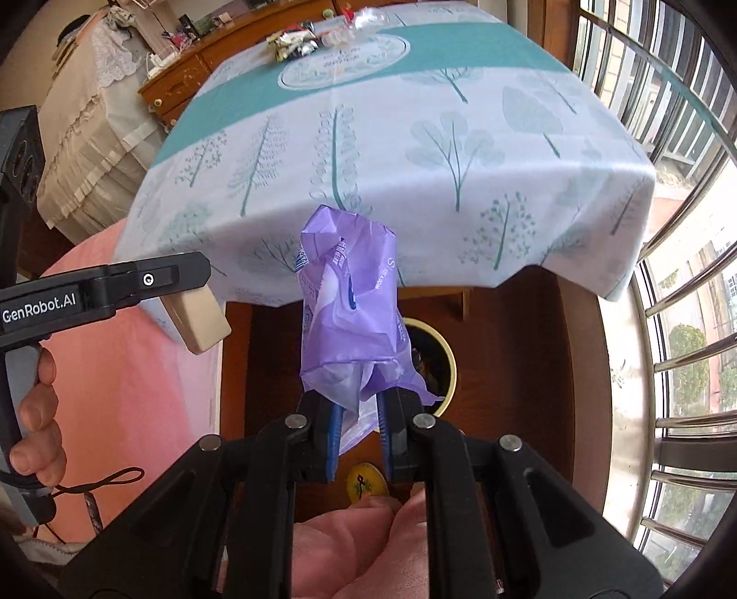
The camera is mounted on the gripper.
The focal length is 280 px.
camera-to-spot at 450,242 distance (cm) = 25.8
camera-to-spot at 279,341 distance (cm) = 91.5
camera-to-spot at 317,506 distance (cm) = 70.3
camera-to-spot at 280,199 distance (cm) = 22.9
